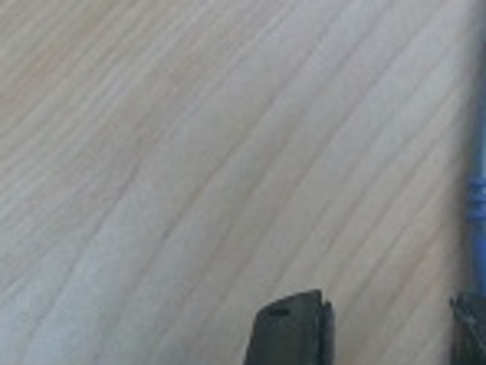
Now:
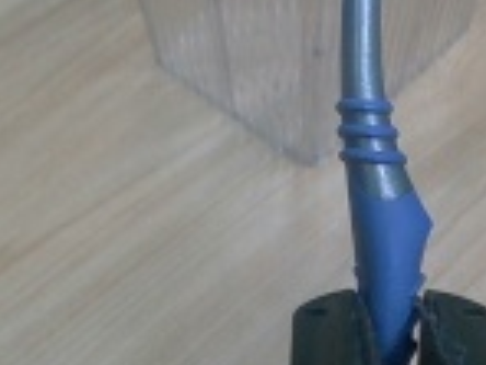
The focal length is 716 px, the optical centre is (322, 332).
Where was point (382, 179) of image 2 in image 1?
moved
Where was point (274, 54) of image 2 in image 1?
out of view
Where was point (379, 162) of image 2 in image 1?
moved
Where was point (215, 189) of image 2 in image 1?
out of view
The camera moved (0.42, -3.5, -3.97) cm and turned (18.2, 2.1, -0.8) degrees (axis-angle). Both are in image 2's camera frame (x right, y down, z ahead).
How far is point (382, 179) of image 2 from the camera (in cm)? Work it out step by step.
Same point in image 1: it moved, so can't triangulate
Estimated depth ≈ 9.8 cm
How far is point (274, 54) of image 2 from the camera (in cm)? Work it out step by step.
Same point in image 1: out of view, so can't triangulate
Estimated depth ≈ 21.1 cm
